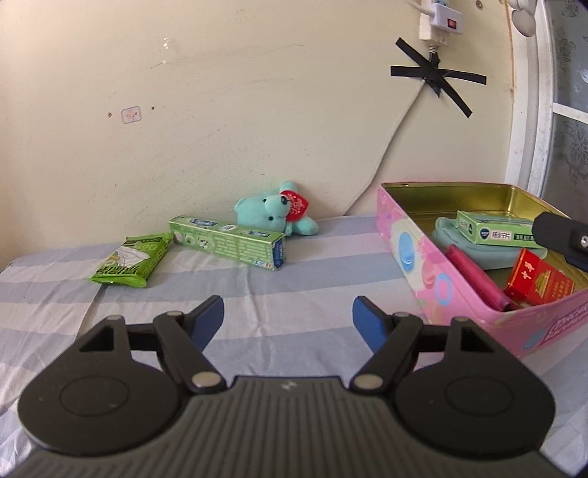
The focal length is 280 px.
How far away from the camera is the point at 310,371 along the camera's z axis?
0.202 meters

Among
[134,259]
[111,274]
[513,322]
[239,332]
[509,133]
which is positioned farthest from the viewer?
[509,133]

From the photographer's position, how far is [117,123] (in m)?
0.343

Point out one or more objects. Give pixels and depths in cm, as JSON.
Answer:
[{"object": "bed sheet", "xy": [279, 294], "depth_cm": 29.1}, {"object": "teal pouch", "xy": [474, 246], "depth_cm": 27.1}, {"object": "green box", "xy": [493, 227], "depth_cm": 26.2}, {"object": "green wipes pack", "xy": [131, 264], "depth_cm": 32.1}, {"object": "teal plush bear", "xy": [274, 213], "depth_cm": 37.7}, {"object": "toothpaste box", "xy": [228, 240], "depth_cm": 35.1}]

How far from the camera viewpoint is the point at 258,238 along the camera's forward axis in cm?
32.7

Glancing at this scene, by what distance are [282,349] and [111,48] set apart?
1.550 feet

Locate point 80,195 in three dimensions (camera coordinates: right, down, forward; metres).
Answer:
(-0.366, -0.073, 0.384)

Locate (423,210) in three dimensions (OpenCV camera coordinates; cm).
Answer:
(23.3, -4.5, 42.4)

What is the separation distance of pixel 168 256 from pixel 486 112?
643mm

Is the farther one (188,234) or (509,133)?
(509,133)

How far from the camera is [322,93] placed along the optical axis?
37.0 cm

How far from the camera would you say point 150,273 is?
0.333 meters

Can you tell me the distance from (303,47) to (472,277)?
367 mm

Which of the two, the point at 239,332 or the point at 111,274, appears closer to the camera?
the point at 239,332

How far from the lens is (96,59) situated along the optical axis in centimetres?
28.3

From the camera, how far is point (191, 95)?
0.346m

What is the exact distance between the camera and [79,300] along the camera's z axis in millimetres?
285

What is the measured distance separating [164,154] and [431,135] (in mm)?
455
